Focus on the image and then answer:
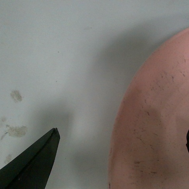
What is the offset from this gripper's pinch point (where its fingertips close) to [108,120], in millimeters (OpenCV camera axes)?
(-5, -3, 19)

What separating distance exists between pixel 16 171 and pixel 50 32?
124 millimetres

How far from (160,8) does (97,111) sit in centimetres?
11.6

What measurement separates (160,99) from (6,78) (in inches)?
5.02

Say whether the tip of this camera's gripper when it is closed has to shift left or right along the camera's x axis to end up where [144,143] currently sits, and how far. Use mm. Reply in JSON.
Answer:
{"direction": "right", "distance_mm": 19}

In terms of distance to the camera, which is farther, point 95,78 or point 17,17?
point 17,17

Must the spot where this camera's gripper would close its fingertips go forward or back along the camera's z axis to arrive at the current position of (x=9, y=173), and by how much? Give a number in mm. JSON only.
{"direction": "back", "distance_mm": 35}

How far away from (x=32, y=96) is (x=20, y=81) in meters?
0.019

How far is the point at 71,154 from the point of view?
0.115 metres

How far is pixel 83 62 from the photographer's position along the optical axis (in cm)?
13.7

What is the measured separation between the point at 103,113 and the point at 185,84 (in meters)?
0.068

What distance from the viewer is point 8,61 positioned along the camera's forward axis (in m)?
0.145

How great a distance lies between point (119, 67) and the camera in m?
0.132

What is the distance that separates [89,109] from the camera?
0.124m

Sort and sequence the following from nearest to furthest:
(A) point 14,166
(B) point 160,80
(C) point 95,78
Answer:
(A) point 14,166 < (B) point 160,80 < (C) point 95,78

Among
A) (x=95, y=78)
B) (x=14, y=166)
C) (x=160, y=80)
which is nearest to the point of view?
(x=14, y=166)

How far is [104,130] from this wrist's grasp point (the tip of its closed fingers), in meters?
0.020

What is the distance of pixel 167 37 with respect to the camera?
0.447 feet

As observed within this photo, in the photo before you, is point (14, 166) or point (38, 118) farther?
point (38, 118)

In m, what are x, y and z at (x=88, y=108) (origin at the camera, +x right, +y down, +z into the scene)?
(-0.005, 0.011, 0.124)

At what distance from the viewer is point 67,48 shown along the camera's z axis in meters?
0.143

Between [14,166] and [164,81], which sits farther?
[164,81]

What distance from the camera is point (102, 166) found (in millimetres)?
110

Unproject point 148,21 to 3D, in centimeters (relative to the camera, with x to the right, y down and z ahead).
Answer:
(5.0, -6.8, 14.3)

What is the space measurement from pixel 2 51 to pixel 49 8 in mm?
62

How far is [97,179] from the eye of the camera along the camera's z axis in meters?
0.107

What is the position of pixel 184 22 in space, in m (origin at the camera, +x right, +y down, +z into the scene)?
(0.083, -0.067, 0.139)
